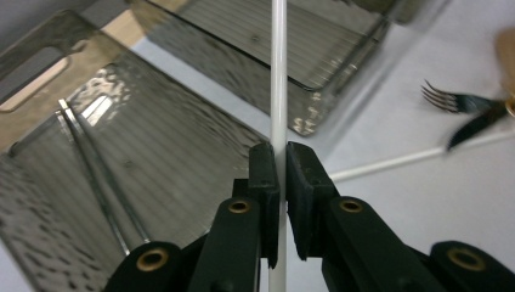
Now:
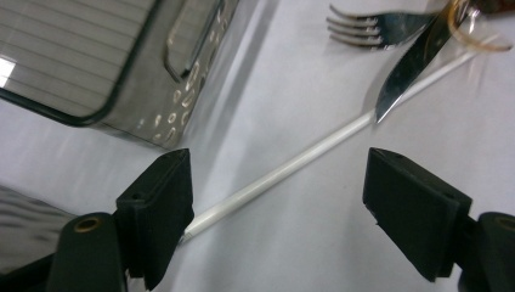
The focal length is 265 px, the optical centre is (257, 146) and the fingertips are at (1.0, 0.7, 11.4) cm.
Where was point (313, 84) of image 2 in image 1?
[405, 123]
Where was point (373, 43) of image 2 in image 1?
[451, 109]
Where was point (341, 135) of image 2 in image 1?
[418, 155]
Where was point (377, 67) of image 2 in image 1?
[451, 123]
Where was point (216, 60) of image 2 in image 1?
[345, 95]
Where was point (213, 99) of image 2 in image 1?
[338, 116]
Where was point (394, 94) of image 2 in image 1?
[461, 139]
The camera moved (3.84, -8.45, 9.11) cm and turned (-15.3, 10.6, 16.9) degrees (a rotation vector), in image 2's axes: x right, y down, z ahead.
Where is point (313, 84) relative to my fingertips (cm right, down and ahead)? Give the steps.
In image 1: (405, 123)
Lens distortion: small
Without the rotation = (405, 123) rotated by (15.3, -10.6, -16.9) degrees = (332, 18)
Shift in y = 18 - 84 = -66 px
Pixels from centre = 18 - 146 = -128 px
Depth = (focal length * move down - pixels from centre * move ahead) / shift = (265 * (-8.45) - (-128) * 9.11) / (-66) = (-2239.25 - (-1166.08)) / (-66) = -1073.17 / (-66) = 16.3 cm
Right of the camera = (x - centre x) * depth / focal length = (313 - 257) * 16.3 / 265 = 3.4 cm
Down from the camera = (y - centre y) * depth / focal length = (84 - 146) * 16.3 / 265 = -3.8 cm
Offset = (right, down, depth) - fingertips = (3.4, -3.8, 16.3) - (1.0, 0.7, 11.4) = (2.4, -4.5, 4.9) cm
Between the fingers? no
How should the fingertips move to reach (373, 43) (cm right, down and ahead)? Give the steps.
In image 1: (451, 109)
Lens distortion: small
Without the rotation = (451, 109) rotated by (15.3, -10.6, -16.9) degrees = (371, -8)
Shift in y = -8 - 43 = -51 px
Pixels from centre = -8 - 146 = -154 px
Depth = (focal length * move down - pixels from centre * move ahead) / shift = (265 * (-8.45) - (-154) * 9.11) / (-51) = (-2239.25 - (-1402.94)) / (-51) = -836.31 / (-51) = 16.4 cm
Right of the camera = (x - centre x) * depth / focal length = (373 - 257) * 16.4 / 265 = 7.2 cm
Down from the camera = (y - centre y) * depth / focal length = (43 - 146) * 16.4 / 265 = -6.4 cm
Offset = (right, down, depth) - fingertips = (7.2, -6.4, 16.4) - (1.0, 0.7, 11.4) = (6.2, -7.1, 5.0) cm
Between the fingers? no
